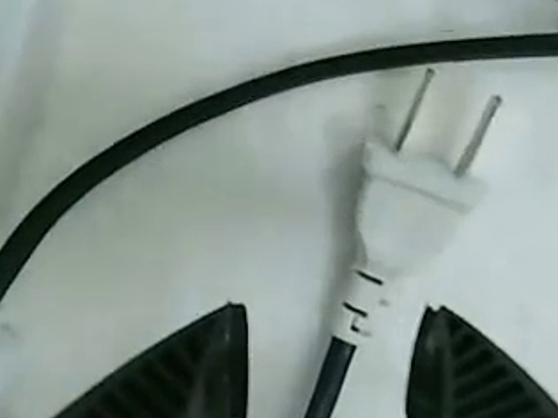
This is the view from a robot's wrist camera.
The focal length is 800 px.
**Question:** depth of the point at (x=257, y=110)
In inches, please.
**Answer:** About 6.0 in.

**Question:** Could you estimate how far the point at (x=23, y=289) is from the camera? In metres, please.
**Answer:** About 0.163 m.

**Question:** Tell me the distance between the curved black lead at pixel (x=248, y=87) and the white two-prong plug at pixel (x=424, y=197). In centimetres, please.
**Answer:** About 4.0 cm.

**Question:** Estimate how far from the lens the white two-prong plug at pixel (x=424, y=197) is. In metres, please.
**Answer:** About 0.154 m.

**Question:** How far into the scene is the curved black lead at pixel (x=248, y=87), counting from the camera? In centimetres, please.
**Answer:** About 15.2 cm.

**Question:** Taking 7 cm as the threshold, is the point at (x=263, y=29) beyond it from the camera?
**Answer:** Yes.

